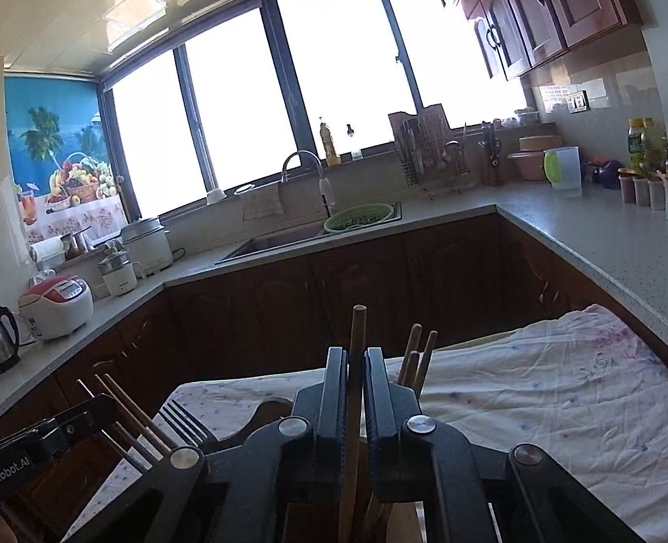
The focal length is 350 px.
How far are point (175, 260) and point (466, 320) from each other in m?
1.61

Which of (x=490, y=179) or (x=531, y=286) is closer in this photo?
(x=531, y=286)

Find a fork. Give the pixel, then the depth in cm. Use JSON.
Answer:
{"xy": [183, 420], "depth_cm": 50.4}

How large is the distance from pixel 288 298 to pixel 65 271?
119.7 centimetres

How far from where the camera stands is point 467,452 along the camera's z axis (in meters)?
0.07

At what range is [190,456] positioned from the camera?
6.7 cm

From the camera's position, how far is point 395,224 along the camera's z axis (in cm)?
122.1

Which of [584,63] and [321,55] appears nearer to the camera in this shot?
[584,63]

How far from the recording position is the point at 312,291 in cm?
134.9

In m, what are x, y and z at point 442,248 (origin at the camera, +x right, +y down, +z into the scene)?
(0.385, -0.079, 1.206)

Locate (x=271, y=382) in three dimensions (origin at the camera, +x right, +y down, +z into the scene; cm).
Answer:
(-10.4, 18.2, 55.3)

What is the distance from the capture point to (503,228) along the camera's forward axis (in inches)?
42.61

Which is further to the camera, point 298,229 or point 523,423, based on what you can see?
point 298,229

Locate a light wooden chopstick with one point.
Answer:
(356,332)

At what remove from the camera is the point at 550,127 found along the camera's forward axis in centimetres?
142.8

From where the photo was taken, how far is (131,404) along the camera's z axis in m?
0.20

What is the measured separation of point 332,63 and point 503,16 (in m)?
1.00

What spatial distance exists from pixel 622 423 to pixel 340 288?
111.6cm

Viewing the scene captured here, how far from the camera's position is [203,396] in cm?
56.5

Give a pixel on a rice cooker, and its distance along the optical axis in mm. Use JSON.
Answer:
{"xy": [58, 306], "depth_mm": 959}
